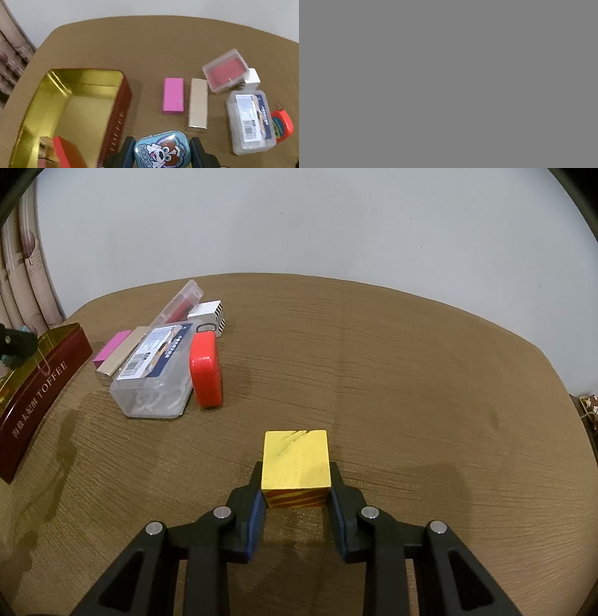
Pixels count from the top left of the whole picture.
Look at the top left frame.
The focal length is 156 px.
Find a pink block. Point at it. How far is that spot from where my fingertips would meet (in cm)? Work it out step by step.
Where the fingertips would meet: pixel (162, 140), depth ≈ 13.1 cm
Pink block: pixel (173, 95), depth ≈ 24.4 cm
Forward = object depth − fingertip depth = 24.4 − 13.1 = 11.3 cm
Right of the fingertips ≈ 1.7 cm
Down from the fingertips ≈ -4.3 cm
Total distance = √(forward² + right² + down²) = √(11.3² + 1.7² + (-4.3)²) = 12.2 cm
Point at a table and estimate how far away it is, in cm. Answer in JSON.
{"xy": [154, 48], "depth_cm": 31.5}
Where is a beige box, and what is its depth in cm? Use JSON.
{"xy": [199, 105], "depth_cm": 22.8}
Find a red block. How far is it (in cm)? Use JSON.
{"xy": [68, 157], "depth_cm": 18.8}
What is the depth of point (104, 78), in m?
0.247
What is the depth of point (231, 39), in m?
0.316
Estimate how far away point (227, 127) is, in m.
0.221
